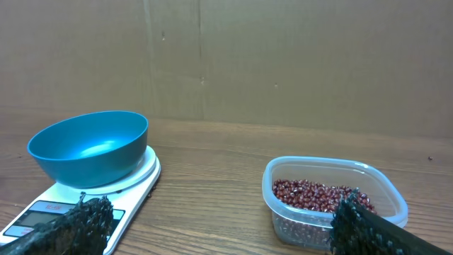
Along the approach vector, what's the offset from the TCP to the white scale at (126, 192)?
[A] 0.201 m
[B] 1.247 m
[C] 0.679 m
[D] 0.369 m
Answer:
A
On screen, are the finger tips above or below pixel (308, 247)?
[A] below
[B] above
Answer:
B
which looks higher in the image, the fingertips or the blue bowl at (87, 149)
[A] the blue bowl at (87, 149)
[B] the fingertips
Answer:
A
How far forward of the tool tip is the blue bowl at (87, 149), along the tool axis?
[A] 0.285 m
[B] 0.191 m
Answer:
A
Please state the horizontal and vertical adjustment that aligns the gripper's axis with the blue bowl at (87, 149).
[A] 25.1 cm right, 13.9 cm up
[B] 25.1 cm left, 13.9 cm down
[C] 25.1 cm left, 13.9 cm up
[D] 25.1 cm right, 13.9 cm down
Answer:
B
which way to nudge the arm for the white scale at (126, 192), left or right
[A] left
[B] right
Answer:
A
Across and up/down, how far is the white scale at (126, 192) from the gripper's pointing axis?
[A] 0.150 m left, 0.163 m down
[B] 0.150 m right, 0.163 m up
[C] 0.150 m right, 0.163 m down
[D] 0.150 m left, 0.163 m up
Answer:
A
